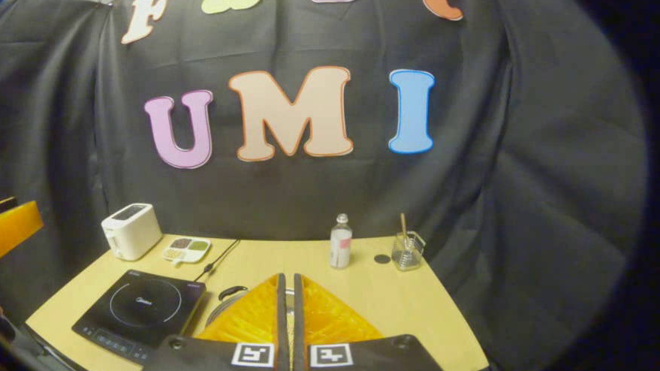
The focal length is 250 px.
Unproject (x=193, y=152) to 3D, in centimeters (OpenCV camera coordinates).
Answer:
(-46.5, -12.7, 72.2)

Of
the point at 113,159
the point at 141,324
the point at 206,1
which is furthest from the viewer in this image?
the point at 113,159

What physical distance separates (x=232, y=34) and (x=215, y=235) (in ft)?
2.793

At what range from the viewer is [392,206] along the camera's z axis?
2.899 feet

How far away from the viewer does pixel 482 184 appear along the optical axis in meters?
0.900

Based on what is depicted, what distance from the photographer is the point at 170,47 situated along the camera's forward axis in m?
0.615

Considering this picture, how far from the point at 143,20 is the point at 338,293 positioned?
1.404 m

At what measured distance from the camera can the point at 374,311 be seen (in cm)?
53.0

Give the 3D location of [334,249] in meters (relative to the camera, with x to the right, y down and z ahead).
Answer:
(0.018, 0.214, 0.687)

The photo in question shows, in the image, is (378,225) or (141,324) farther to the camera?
(378,225)

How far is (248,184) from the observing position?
0.786m

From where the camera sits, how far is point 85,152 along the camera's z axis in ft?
2.063

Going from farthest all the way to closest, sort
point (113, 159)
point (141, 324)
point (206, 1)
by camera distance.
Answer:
point (113, 159) → point (206, 1) → point (141, 324)

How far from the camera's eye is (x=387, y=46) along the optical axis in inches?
27.97

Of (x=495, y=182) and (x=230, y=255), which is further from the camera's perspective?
(x=495, y=182)

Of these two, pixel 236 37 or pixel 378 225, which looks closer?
pixel 236 37

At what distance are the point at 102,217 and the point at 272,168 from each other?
2.916ft

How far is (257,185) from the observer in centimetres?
79.1

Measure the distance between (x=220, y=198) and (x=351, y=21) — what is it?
0.874 m

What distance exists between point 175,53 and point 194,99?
0.257 meters

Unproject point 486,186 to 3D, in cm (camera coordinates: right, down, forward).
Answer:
(69.3, 1.2, 89.8)

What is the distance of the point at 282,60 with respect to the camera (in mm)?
686

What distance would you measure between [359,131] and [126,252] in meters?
0.914
